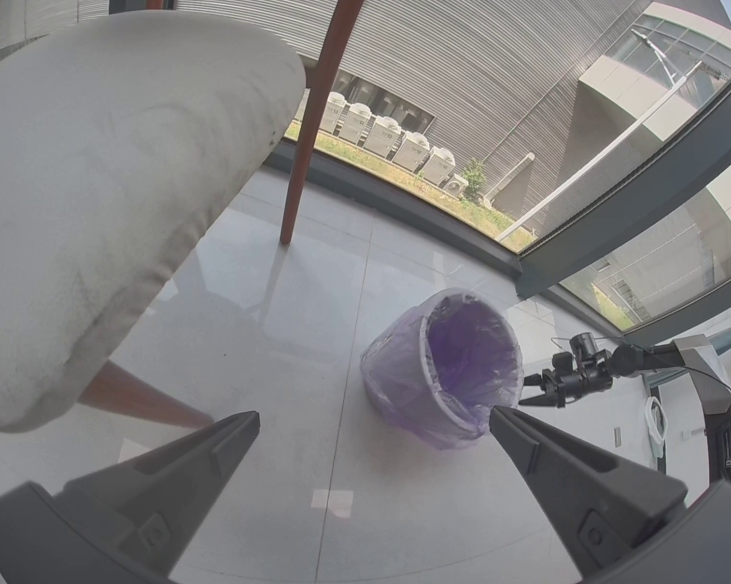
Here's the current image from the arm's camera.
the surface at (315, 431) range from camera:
16.6 in
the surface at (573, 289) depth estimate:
39.4 in
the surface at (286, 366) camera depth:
17.9 in
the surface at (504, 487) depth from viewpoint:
20.0 in
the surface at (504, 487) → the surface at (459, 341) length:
19.3 in
